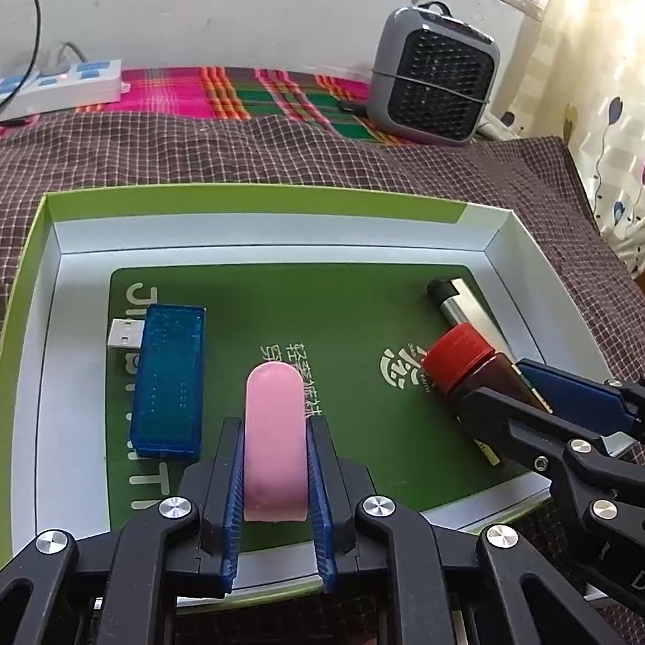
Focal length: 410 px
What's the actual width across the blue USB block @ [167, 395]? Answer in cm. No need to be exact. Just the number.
2
